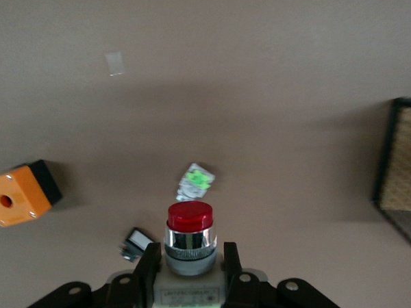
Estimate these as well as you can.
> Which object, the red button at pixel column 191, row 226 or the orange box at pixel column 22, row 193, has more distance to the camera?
The orange box, I'd say.
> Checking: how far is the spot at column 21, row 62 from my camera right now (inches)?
Roughly 15.5 inches.
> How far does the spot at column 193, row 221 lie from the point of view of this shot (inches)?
5.1 inches.
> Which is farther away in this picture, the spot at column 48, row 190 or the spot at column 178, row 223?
The farther one is the spot at column 48, row 190.
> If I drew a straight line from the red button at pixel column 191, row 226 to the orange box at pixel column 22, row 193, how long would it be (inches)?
The distance is about 14.7 inches.
